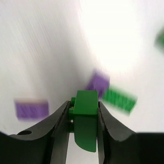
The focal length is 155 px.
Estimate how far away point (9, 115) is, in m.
0.30
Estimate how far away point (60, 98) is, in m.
0.29
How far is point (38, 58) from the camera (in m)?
0.27
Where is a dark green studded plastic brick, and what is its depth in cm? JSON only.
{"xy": [84, 124], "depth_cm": 12.6}
